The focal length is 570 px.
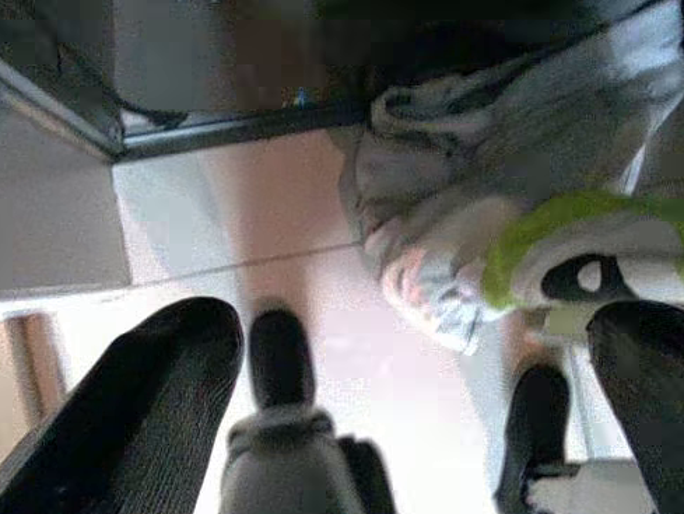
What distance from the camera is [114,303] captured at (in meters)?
0.616

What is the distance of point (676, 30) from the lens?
622mm

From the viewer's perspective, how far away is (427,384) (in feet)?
2.093

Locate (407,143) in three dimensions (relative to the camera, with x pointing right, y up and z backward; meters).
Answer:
(0.071, 0.120, -0.604)

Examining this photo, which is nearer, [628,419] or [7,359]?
[628,419]

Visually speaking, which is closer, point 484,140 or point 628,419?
point 628,419

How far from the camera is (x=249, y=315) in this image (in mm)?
623

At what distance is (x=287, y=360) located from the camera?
0.600 m

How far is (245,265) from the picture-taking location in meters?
0.624

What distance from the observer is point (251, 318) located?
623 millimetres

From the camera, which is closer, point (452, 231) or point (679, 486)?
point (679, 486)

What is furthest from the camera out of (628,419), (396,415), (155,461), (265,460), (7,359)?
(396,415)

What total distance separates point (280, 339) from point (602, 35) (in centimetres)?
48.7

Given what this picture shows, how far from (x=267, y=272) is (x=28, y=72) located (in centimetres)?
29.7

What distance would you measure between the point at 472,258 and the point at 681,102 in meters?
0.365

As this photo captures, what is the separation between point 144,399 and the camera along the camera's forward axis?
2.67 inches

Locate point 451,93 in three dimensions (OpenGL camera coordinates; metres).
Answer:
(0.116, 0.173, -0.601)

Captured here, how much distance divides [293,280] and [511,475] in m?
0.325

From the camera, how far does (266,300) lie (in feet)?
2.051

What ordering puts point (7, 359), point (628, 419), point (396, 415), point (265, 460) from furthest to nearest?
point (396, 415) > point (7, 359) > point (265, 460) > point (628, 419)

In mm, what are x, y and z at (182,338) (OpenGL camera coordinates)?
(-22, -11, -81)

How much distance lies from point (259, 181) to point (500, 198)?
0.259 meters

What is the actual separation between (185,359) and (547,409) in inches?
24.37
